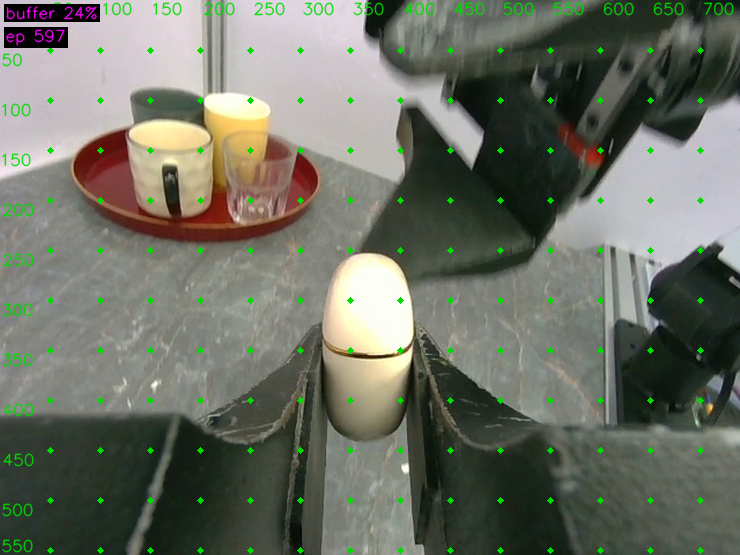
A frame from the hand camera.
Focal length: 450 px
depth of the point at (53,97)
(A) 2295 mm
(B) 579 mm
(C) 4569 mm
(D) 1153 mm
B
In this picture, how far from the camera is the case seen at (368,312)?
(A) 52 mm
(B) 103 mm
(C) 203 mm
B
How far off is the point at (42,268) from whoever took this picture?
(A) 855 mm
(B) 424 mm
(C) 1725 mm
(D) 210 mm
B
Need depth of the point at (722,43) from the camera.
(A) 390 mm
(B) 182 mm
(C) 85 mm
B
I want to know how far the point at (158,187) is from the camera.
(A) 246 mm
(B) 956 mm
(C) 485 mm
C
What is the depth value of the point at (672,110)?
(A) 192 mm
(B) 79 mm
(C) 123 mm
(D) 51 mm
A
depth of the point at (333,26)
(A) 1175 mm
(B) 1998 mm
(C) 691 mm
C
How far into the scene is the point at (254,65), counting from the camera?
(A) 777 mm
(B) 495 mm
A
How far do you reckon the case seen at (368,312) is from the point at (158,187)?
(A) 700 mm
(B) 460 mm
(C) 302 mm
B
